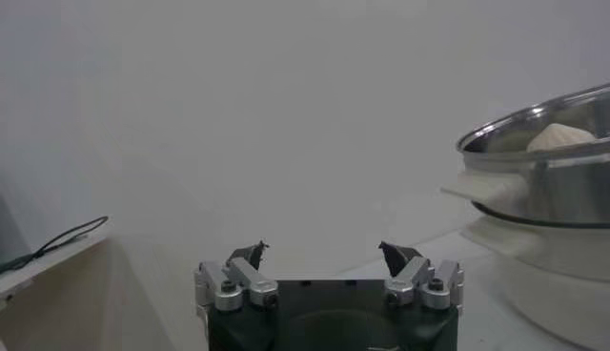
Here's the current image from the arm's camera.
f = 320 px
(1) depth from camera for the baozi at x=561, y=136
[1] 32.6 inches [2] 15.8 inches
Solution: 2
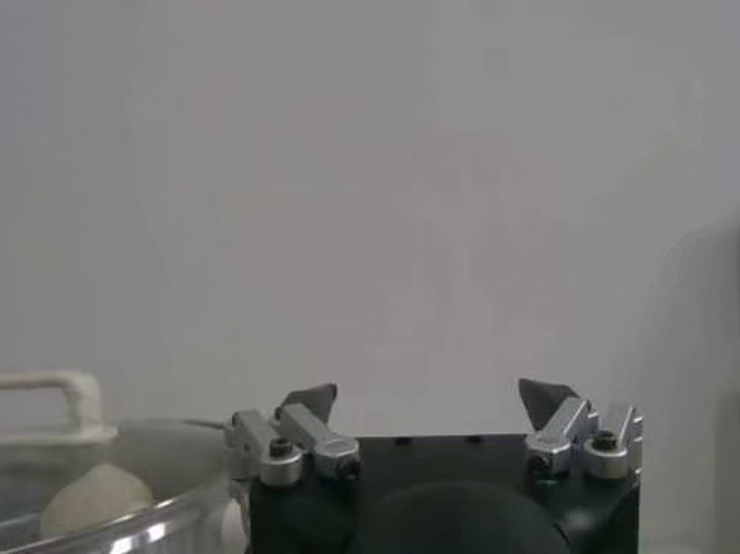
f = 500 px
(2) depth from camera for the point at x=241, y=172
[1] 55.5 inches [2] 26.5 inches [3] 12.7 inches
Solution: 2
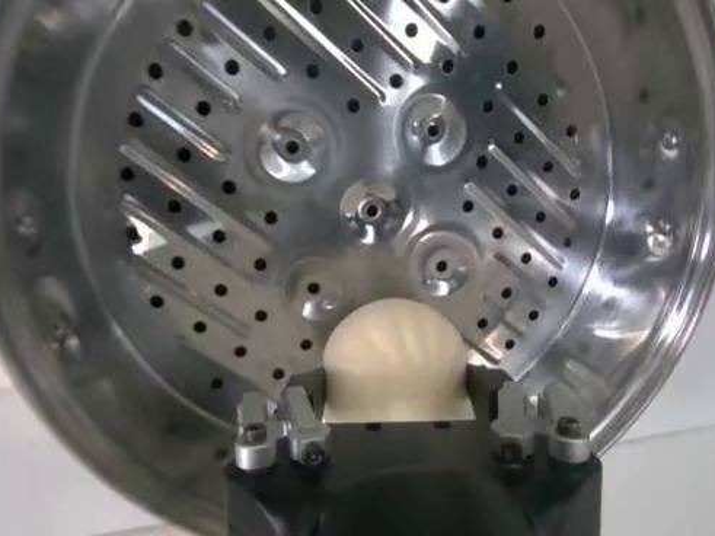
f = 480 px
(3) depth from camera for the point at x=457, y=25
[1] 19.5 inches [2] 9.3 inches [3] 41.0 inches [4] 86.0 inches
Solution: 2
